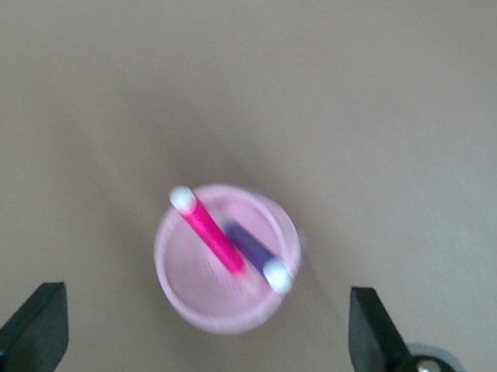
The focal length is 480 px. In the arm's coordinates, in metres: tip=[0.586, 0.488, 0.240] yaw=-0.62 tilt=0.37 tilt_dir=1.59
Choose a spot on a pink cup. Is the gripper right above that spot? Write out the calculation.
Pink cup: pixel (218, 301)
Going straight down, the gripper lands at: (287, 247)
Gap right in the picture ≈ -0.047 m
Gap up in the picture ≈ -0.035 m
Picture right, in the arm's axes = (cos(yaw), sin(yaw)) = (cos(-0.62), sin(-0.62)) = (0.814, -0.581)
Picture up, in the arm's axes = (-sin(yaw), cos(yaw)) = (0.581, 0.814)
Move = gap right · picture right + gap up · picture up = -0.047 · (0.814, -0.581) + (-0.035) · (0.581, 0.814) = (-0.059, -0.001) m
Goal = tip + move = (0.586, 0.488) + (-0.059, -0.001) = (0.527, 0.487) m
Distance to move = √((-0.059)² + (-0.001)²) = 0.059 m
Lined up (within 0.02 m)? 0.059 ≥ 0.02, so no
